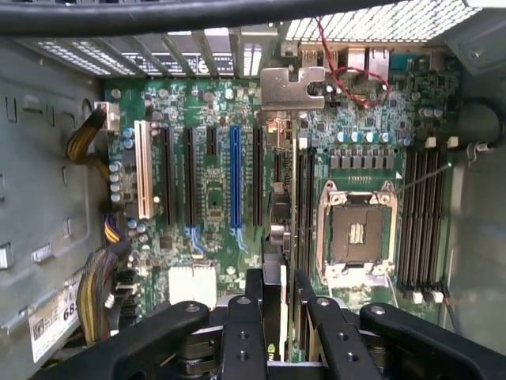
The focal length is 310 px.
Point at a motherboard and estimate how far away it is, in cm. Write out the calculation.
Position in the image: (204, 180)
Opposite edges: (110, 184), (450, 188)
Apparent span = sqrt((450 - 110)**2 + (188 - 184)**2) = 340 px
Actual span ~ 31.7 cm
Depth = focal length * actual span / apparent span = 310 * 31.7 / 340 = 28.9 cm
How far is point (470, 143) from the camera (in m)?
0.27
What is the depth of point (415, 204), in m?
0.29
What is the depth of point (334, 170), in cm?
28.9
